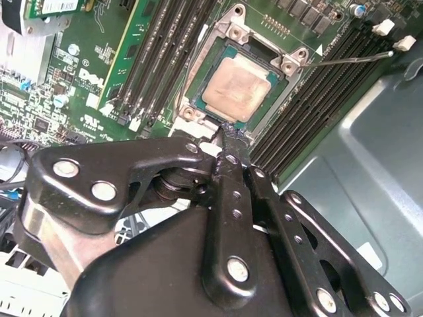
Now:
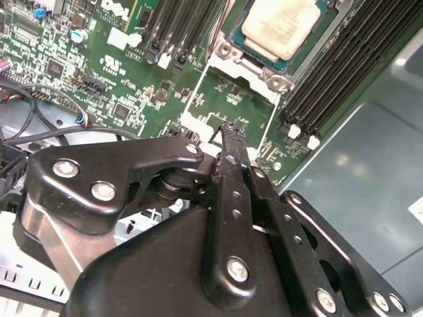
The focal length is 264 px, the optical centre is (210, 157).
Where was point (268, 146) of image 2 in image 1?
hidden
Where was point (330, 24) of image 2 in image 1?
[282, 91]
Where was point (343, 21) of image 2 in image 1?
[294, 89]
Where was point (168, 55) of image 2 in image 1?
[138, 120]
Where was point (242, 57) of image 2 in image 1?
[204, 119]
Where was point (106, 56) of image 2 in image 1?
[85, 115]
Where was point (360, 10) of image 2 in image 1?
[308, 81]
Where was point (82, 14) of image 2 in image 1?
[62, 82]
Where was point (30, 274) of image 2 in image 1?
[22, 303]
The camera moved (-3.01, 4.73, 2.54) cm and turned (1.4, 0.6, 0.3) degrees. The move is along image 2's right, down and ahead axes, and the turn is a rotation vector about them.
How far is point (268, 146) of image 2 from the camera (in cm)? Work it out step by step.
Match in image 1: hidden, so can't triangulate
Depth by eye ≈ 23.7 cm
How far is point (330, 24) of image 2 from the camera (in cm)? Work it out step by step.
Match in image 1: (282, 91)
Lens distortion: small
Corrected for the turn = (282, 91) rotated by (-1.4, -0.6, -0.3) degrees = (278, 98)
Disparity in y = 98 − 24 = 74 px
Pixels from centre = 98 − 157 = -59 px
Depth = (focal length × move down − pixels from centre × move ahead) / disparity = (264 × 4.73 − (-59) × 2.54) / 74 = (1248.72 − (-149.86)) / 74 = 1398.58 / 74 = 18.9 cm
